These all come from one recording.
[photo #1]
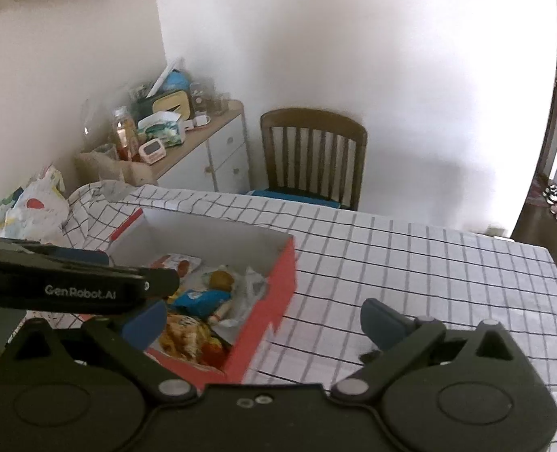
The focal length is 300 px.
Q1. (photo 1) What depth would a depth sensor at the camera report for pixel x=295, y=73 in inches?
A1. Approx. 40.7 inches.

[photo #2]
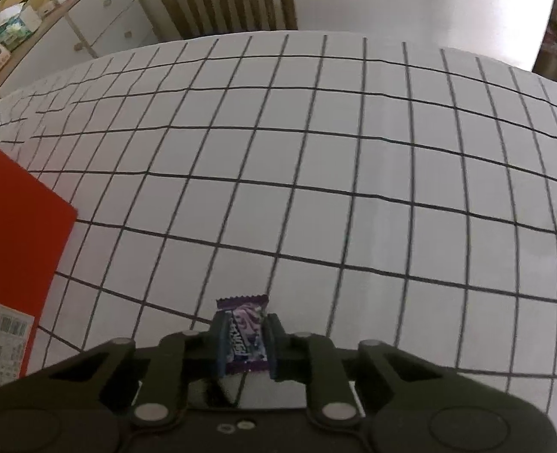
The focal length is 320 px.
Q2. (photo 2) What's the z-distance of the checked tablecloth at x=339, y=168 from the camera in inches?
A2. Approx. 8.0 inches.

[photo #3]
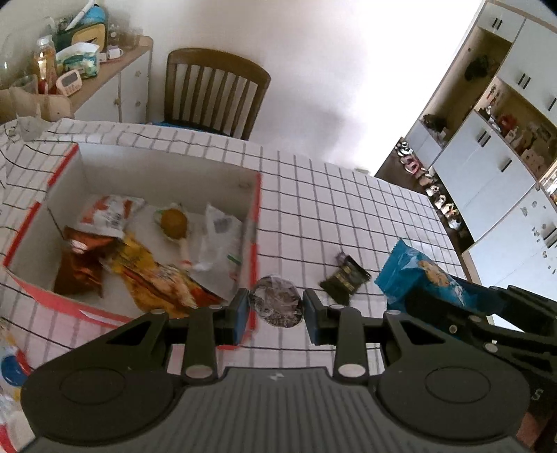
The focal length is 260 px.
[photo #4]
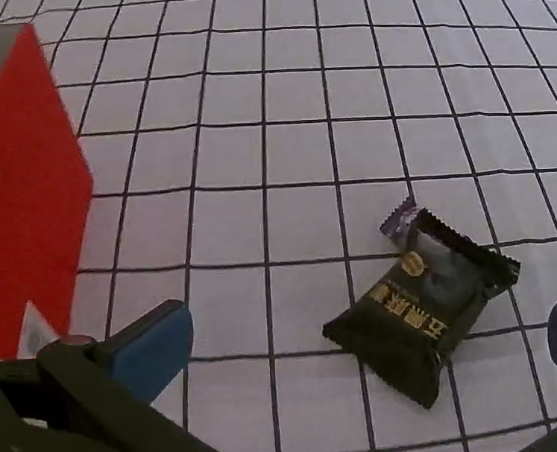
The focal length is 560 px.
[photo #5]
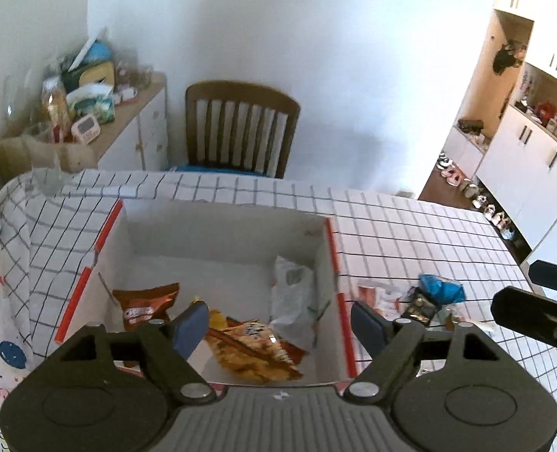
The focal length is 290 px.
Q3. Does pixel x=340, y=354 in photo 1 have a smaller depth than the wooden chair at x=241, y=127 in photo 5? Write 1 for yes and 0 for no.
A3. 1

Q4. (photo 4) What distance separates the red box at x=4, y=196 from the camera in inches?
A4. Approx. 7.5 inches.

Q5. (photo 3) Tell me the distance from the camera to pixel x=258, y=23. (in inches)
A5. Approx. 30.2 inches.

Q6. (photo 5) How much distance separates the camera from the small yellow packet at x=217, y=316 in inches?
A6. Approx. 12.8 inches.

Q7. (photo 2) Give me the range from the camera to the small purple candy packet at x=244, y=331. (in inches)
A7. Approx. 5.0 inches.

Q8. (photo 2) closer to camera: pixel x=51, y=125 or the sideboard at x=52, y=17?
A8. Pixel x=51, y=125.

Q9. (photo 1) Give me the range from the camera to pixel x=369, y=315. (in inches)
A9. Approx. 4.6 inches.

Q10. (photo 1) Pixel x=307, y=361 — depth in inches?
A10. Approx. 14.1 inches.

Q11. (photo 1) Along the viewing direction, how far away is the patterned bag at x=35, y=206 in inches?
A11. Approx. 21.2 inches.

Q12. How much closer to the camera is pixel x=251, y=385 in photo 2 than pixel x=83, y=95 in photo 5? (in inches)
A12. 16.7 inches.

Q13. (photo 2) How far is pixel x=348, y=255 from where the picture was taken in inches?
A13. Approx. 7.0 inches.

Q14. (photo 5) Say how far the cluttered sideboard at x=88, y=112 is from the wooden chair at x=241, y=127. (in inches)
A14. Approx. 24.4 inches.

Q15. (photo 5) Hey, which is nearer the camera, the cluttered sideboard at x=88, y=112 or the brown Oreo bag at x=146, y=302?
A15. The brown Oreo bag.

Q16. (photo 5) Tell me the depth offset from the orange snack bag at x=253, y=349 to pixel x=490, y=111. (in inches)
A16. Approx. 78.4 inches.

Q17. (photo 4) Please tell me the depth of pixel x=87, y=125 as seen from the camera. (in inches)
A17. Approx. 12.7 inches.

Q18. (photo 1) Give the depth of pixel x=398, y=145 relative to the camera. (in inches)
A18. Approx. 42.4 inches.

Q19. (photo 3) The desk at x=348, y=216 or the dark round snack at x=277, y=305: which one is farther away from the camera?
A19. The desk.

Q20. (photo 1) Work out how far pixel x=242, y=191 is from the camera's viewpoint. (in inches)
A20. Approx. 50.6 inches.

